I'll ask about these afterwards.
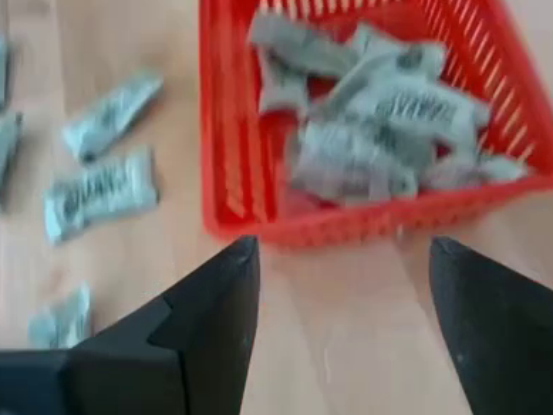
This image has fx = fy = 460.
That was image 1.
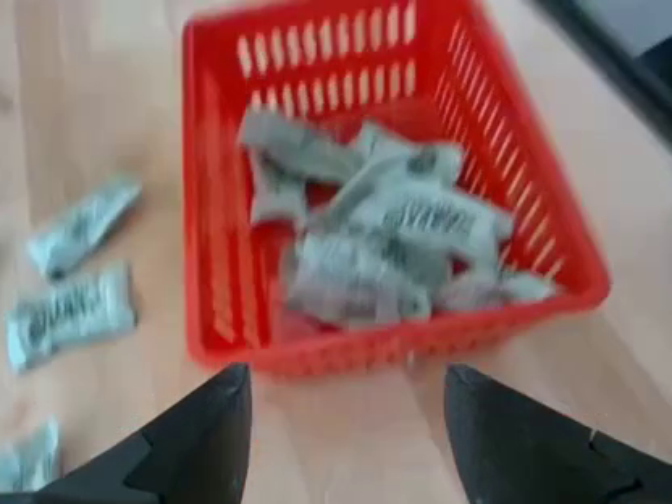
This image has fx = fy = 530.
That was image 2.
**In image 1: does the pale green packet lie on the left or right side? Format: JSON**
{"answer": "left"}

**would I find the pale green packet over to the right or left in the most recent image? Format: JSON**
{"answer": "left"}

